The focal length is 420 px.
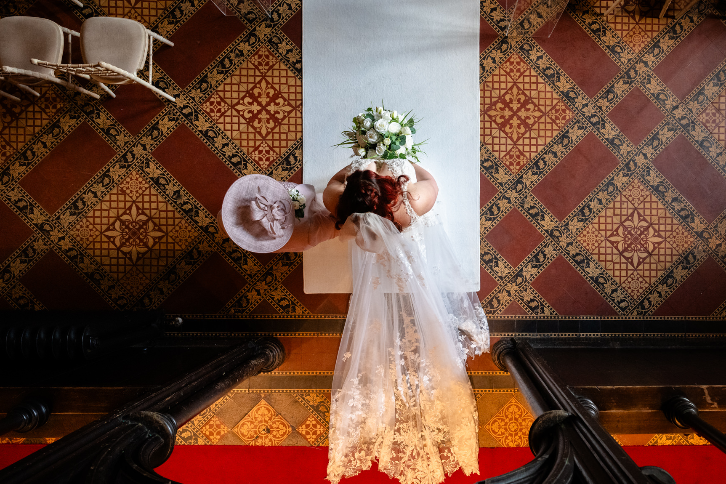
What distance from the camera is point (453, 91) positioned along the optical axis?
3.49 meters

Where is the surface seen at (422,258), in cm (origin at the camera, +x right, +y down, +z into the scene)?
(35, 10, 249)

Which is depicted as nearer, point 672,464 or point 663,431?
point 663,431

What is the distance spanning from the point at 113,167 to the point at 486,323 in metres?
3.22

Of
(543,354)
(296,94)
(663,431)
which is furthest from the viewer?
(296,94)

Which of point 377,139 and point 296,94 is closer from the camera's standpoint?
point 377,139

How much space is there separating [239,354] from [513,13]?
11.1ft

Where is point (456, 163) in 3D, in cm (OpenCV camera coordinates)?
(77, -64, 348)

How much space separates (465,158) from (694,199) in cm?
193

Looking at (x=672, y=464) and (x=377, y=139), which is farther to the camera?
(x=672, y=464)

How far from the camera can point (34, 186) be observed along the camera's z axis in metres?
3.52

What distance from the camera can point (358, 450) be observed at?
8.32 ft

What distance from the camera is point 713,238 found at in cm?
353

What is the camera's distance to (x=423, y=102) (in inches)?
136

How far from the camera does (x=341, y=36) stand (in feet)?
11.5

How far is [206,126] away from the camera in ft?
11.6

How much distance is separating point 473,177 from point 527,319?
1.26 metres

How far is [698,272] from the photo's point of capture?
11.6 feet

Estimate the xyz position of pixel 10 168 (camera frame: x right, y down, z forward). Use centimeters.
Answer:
(-296, -61, 352)

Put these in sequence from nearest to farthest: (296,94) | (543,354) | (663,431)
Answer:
(663,431), (543,354), (296,94)

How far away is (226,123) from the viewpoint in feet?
11.6

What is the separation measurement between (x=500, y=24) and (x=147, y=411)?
368 centimetres

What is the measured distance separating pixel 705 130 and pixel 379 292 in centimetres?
315
